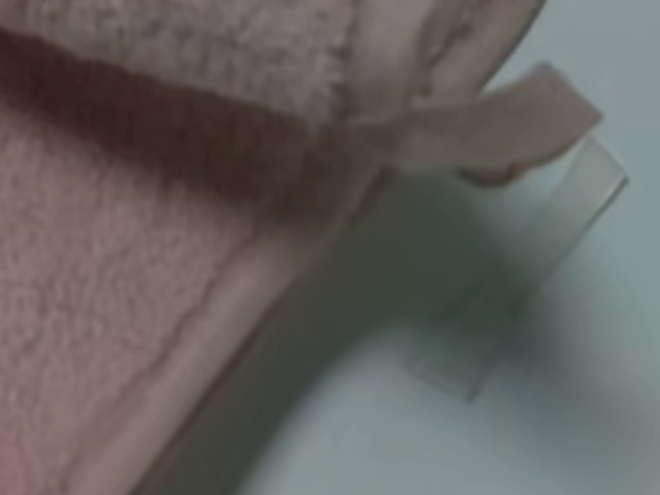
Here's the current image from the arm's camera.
The spot at 403,256 has a depth from the camera of 21.6 cm.
Looking through the camera, the spot at 121,391 is about 19.6 cm away.
Ranking the spot at 577,465 and the spot at 363,151 by depth, the farther comes out as the spot at 577,465.
